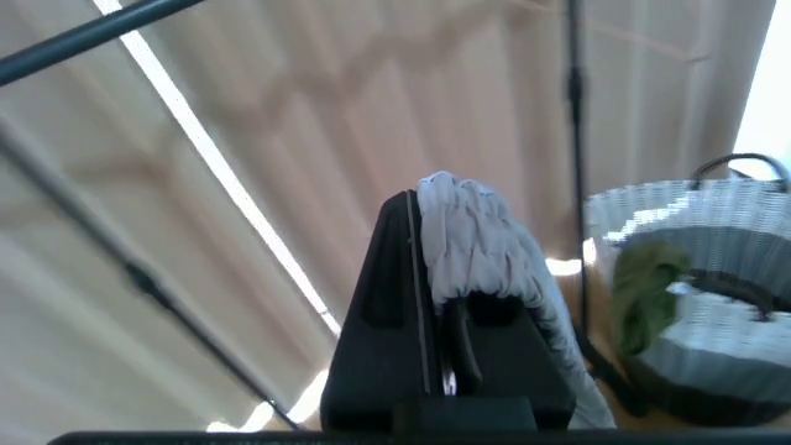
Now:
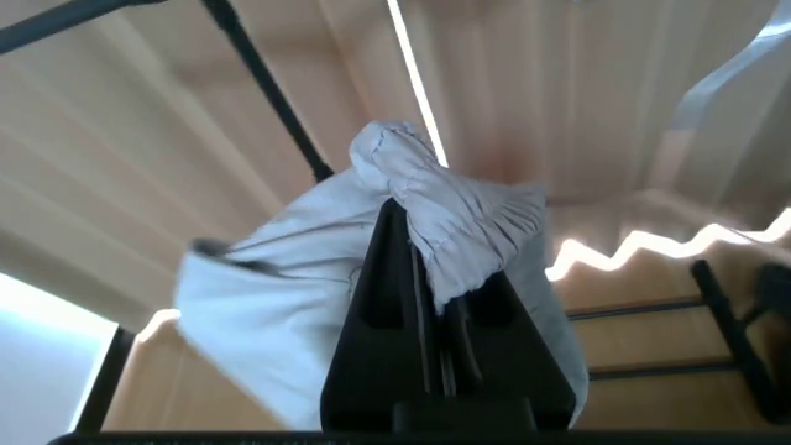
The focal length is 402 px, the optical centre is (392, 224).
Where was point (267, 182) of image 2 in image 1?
[113, 310]
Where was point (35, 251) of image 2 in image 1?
out of view
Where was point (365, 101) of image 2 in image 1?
[197, 211]
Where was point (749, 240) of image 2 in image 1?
[570, 269]
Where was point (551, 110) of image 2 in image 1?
[362, 190]
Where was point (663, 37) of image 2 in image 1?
[421, 122]
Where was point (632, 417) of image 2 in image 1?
out of view
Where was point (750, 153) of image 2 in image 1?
[531, 198]
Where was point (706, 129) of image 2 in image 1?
[489, 184]
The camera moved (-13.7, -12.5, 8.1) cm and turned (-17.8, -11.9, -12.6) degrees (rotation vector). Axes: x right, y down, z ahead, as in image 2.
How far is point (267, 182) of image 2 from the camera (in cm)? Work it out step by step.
Same point in image 1: (113, 310)
Lens distortion: small
Corrected for the turn = (113, 310) rotated by (17.8, 11.9, 12.6) degrees = (224, 134)
Disparity in y = 134 - 182 = -48 px
Pixels from centre = 134 - 224 = -90 px
Depth = (focal length × move down - pixels from centre × move ahead) / disparity = (402 × (-12.5) - (-90) × 8.1) / (-48) = (-5025 - (-729)) / (-48) = -4296 / (-48) = 89.5 cm
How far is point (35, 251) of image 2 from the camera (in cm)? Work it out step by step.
Same point in image 1: out of view, so can't triangulate
Estimated depth ≈ 115.0 cm
